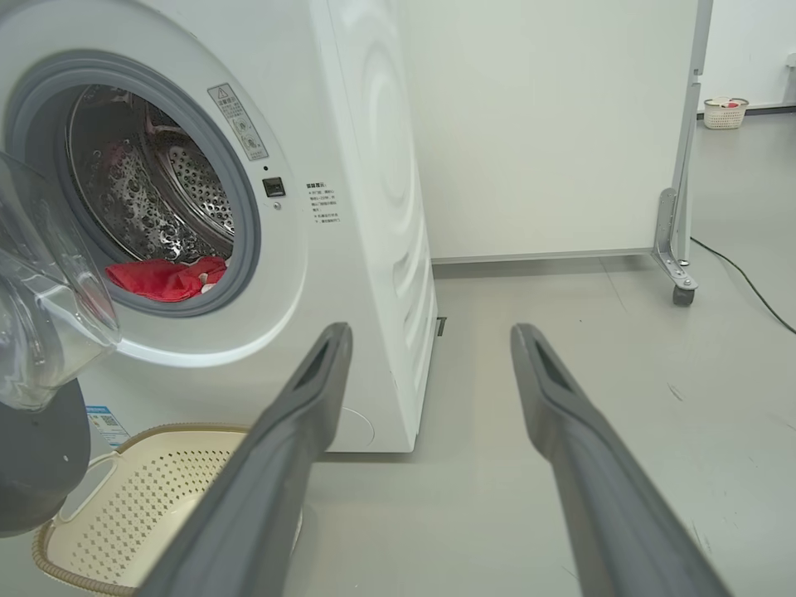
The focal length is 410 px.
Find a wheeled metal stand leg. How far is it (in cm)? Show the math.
Position in the image: (686, 284)
Opposite edges: (660, 202), (683, 305)
Size in pixels = √((683 − 660)² + (305 − 202)²) = 106 px
Physical size ≈ 24.2 cm
Distance = focal length × physical size / size in pixels = 410 × 24.2 / 106 = 93.6 cm
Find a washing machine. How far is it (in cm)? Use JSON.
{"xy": [203, 114], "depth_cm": 40.2}
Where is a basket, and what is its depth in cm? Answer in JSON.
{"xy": [723, 109], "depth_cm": 199.7}
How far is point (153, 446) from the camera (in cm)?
57.1
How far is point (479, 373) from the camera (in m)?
0.783
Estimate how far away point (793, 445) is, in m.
0.561
